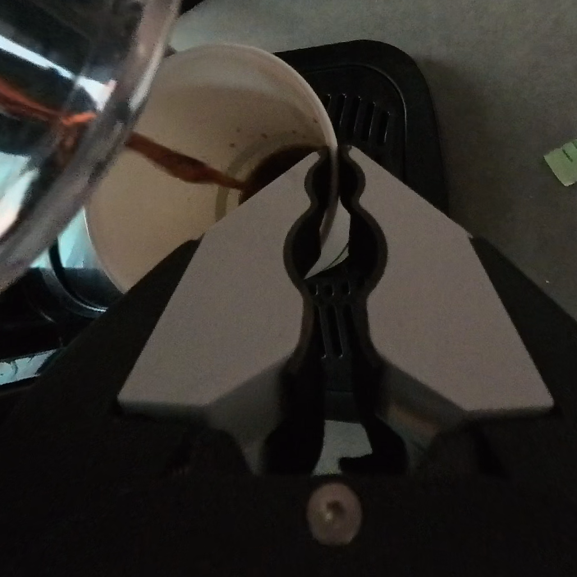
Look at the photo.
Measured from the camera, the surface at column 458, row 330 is 7.5 centimetres away.
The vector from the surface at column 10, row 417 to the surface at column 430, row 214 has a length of 8.3 centimetres.
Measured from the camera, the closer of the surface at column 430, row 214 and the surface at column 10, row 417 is the surface at column 10, row 417.
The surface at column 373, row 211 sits 10.0 centimetres from the camera.
